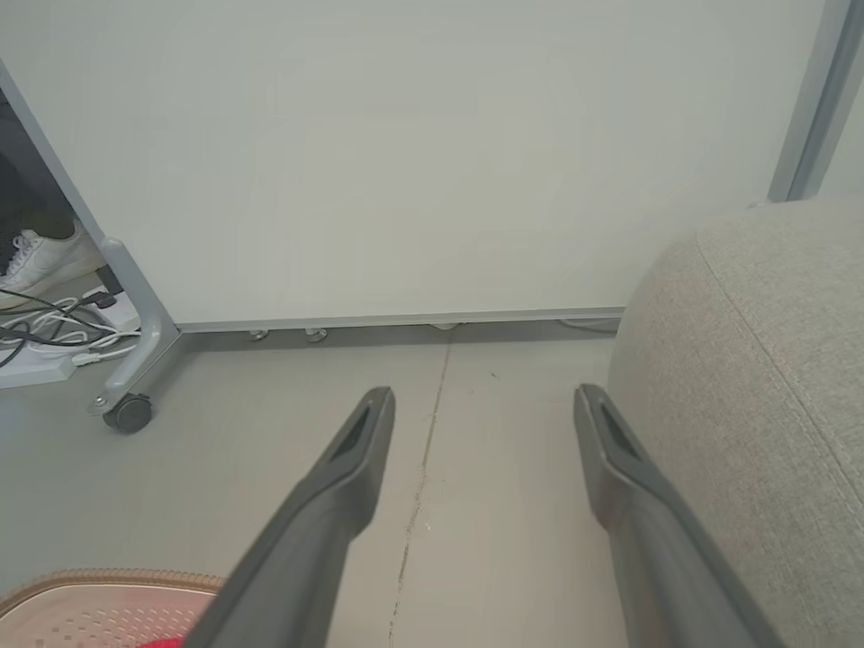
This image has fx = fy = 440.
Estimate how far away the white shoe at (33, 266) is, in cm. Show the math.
True size ≈ 13.9 cm
Endpoints: (19, 235), (46, 292)
Size in the image = √((46 - 19)² + (292 - 235)²) = 63 px
Distance = focal length · true size / size in the image = 440 · 13.9 / 63 = 97.1 cm
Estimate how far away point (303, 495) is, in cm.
7.6
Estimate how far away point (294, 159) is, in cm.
55.2
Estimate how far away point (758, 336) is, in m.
0.221
